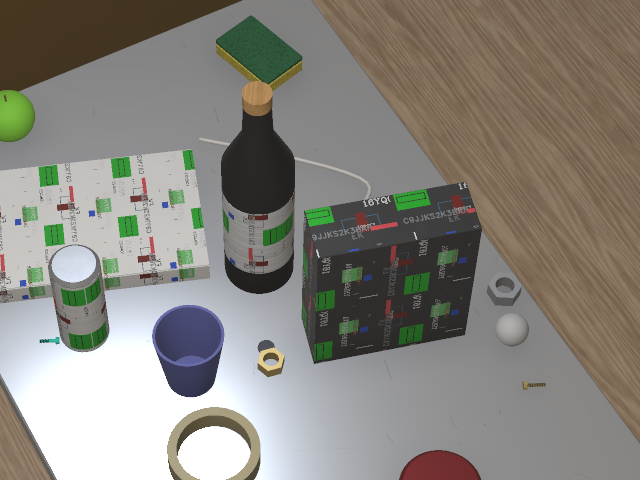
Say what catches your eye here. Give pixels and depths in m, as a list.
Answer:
- nut (507, 282): 2.045 m
- ball (512, 329): 1.981 m

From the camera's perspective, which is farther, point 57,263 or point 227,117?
point 227,117

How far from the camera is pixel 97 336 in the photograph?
1973 millimetres

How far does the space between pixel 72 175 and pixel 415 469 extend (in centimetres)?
52.5

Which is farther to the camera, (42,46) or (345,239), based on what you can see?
(42,46)

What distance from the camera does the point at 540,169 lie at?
116.28 inches

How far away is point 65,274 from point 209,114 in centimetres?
36.5

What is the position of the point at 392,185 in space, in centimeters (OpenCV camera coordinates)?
(8.2, -6.2, 212.6)

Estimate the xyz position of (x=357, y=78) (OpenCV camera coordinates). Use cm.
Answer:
(4.4, -19.1, 221.3)

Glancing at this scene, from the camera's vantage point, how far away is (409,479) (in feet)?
6.156

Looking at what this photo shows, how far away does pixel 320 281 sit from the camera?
1.858 m

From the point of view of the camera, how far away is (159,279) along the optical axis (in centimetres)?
203.6

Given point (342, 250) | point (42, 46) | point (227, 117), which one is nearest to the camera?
point (342, 250)

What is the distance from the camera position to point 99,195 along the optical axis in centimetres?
207.8

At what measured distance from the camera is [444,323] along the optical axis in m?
1.983

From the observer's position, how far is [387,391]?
1.973 m

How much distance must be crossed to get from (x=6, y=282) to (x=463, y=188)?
509mm

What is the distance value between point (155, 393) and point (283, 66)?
0.447 metres
